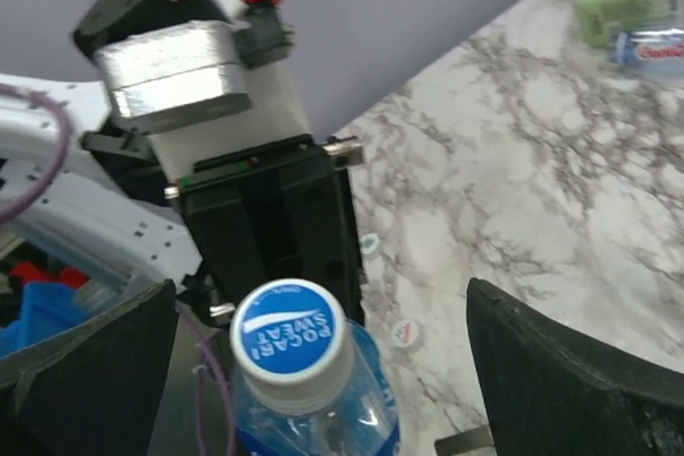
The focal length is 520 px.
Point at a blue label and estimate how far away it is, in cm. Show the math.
Position in the image: (287, 322)
Edges: (247, 354), (327, 304)
Size in the image = √((327 - 247)² + (354 - 304)²) = 94 px
Physical size ≈ 2.4 cm
Distance from the camera = focal length × physical size / size in the image = 520 × 2.4 / 94 = 13.3 cm
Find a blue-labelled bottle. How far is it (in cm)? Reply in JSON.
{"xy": [314, 401], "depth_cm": 13.5}
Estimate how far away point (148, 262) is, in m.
0.505
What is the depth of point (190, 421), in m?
0.621
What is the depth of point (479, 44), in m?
0.736
